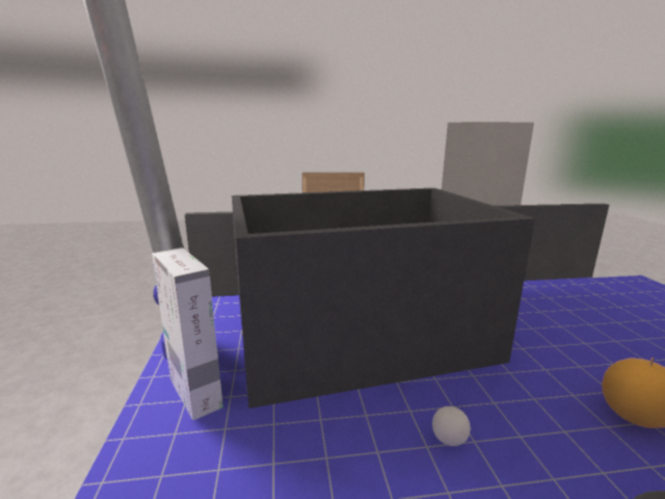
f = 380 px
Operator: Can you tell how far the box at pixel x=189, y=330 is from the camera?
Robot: Roughly 421 mm.
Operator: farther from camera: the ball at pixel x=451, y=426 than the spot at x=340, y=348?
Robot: Nope.
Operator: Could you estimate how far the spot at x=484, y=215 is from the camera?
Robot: Roughly 578 mm.
